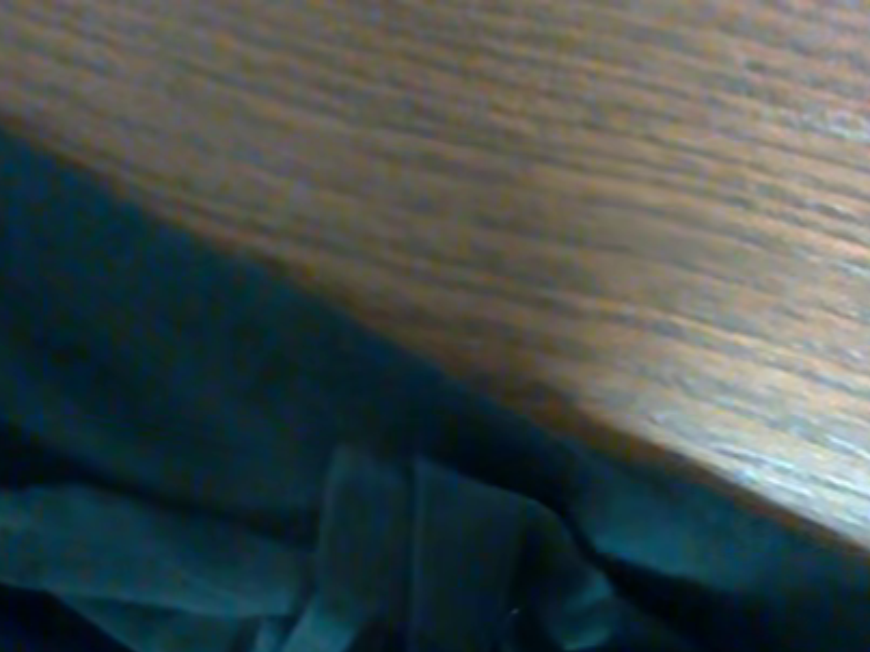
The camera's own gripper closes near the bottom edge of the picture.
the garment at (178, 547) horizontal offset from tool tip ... 45 mm to the left.
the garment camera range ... 114 mm.
